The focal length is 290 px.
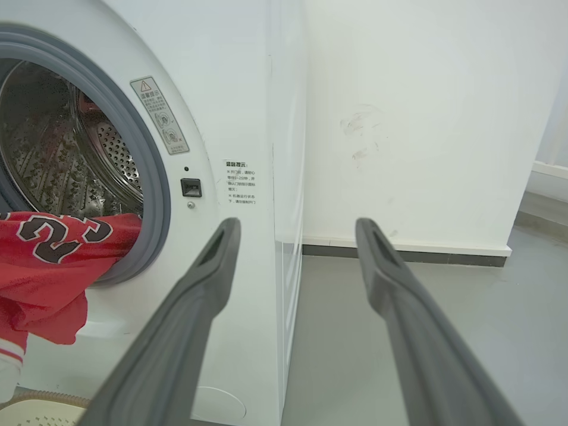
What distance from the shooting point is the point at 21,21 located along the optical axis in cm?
28.9

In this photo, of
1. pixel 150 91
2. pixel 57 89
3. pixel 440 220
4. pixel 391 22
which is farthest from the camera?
pixel 440 220

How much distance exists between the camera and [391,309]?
82mm

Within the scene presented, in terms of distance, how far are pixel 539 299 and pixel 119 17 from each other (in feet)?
3.768

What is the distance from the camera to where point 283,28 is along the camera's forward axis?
0.309m

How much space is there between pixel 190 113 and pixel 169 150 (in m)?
0.059

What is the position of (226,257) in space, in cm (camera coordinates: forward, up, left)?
(9.2, -1.4, 1.8)

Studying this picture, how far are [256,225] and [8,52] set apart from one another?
32.3 cm

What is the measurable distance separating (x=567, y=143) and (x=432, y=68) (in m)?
0.930

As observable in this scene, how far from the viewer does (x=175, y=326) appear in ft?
0.229

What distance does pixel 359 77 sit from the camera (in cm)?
79.8

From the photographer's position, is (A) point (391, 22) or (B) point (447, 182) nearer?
(A) point (391, 22)

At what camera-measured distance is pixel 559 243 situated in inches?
42.84

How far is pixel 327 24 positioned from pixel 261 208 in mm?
667

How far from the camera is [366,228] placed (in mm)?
104

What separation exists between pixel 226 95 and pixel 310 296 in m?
0.714

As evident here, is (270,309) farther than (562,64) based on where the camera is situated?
No

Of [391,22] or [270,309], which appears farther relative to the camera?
[391,22]

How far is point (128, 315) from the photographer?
1.512ft

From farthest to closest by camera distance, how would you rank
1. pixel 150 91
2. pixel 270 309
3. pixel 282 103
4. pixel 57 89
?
pixel 57 89
pixel 270 309
pixel 282 103
pixel 150 91

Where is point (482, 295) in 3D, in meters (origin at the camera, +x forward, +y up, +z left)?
(0.851, -0.247, -0.590)

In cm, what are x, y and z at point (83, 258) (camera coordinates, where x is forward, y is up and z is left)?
(37.0, -5.7, 25.0)

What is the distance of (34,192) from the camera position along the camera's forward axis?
0.612 metres
